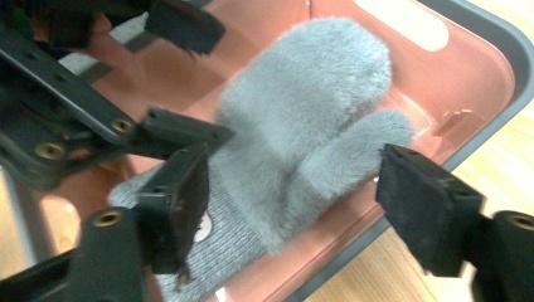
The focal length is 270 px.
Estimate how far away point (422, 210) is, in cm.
7.6
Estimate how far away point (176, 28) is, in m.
0.161
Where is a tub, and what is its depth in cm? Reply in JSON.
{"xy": [479, 57], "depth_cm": 15.8}
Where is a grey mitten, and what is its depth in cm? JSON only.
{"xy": [302, 126], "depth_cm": 16.3}
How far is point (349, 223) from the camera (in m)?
0.198
